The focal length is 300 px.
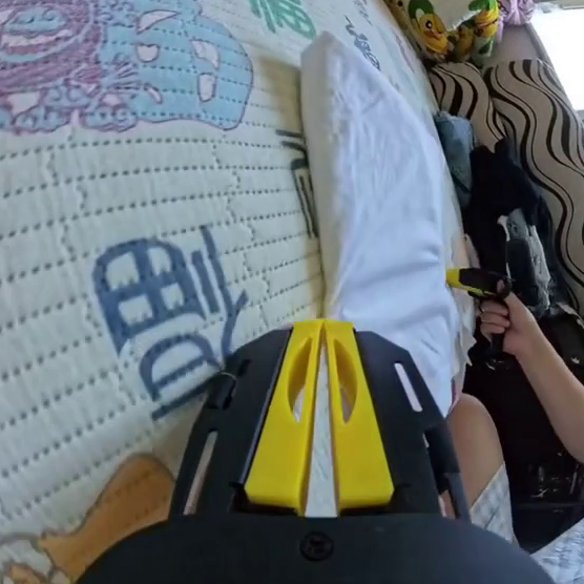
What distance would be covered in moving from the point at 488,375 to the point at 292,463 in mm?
964

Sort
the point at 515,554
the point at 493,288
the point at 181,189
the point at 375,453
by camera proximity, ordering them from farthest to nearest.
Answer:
1. the point at 493,288
2. the point at 181,189
3. the point at 375,453
4. the point at 515,554

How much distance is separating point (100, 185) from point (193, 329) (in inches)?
2.86

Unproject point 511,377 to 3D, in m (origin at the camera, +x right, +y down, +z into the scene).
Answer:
(0.680, 0.259, 0.736)

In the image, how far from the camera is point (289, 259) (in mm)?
177

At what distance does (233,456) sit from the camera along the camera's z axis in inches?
2.65

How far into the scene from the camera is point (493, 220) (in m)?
0.734

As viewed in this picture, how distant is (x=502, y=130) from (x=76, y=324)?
4.335ft

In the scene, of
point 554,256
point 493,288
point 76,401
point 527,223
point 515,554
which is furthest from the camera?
point 554,256

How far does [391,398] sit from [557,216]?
122.9 cm

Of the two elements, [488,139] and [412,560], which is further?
[488,139]

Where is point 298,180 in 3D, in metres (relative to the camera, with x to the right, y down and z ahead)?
(0.004, -0.075, 0.193)

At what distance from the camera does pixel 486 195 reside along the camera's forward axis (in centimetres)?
74.6

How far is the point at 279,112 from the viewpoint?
18.6cm

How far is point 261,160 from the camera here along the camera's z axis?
0.168 meters

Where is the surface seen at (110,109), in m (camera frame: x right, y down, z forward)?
(-0.081, -0.080, 0.104)

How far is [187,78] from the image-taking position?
13.3 centimetres

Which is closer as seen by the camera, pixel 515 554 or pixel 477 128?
pixel 515 554

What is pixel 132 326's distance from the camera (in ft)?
0.355

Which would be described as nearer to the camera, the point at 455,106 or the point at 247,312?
the point at 247,312

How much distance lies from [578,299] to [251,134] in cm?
129.1

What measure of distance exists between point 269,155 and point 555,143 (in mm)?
1235

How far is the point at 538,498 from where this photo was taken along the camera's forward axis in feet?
2.046
